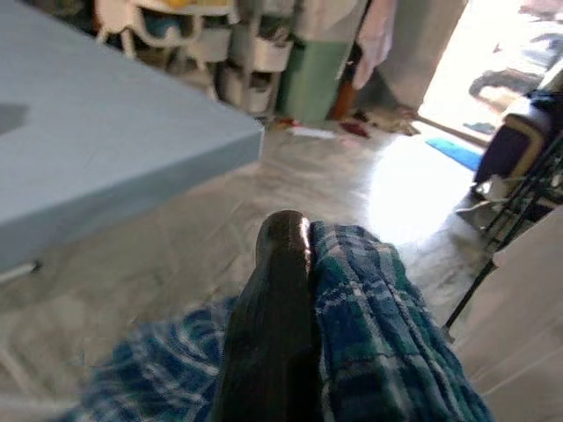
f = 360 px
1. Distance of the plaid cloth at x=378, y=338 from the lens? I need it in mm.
62 mm, roughly.
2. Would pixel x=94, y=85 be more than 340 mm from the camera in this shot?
Yes.
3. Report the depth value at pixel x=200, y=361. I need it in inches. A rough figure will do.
Pixel x=200, y=361 sits about 4 in away.
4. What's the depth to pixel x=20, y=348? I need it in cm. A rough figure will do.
Approximately 84 cm.
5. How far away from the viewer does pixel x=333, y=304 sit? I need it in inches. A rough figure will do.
Close to 3 in.
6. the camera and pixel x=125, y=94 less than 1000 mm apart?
Yes.
